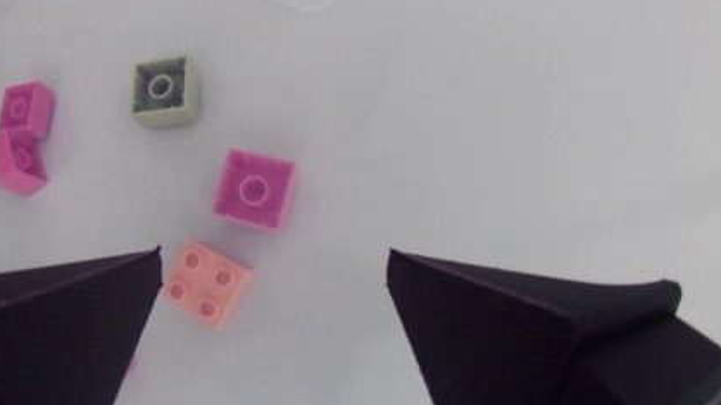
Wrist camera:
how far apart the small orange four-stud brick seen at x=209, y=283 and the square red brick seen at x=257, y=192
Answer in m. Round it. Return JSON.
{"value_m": 0.05}
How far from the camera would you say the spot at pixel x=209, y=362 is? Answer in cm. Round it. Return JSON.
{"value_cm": 17}
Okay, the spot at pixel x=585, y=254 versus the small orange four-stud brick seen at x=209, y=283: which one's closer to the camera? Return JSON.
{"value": "small orange four-stud brick seen at x=209, y=283"}
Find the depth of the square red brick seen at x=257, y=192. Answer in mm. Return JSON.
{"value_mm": 170}
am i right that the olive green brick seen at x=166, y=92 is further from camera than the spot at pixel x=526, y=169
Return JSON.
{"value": false}
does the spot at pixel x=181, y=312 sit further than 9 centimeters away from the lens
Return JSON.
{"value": true}
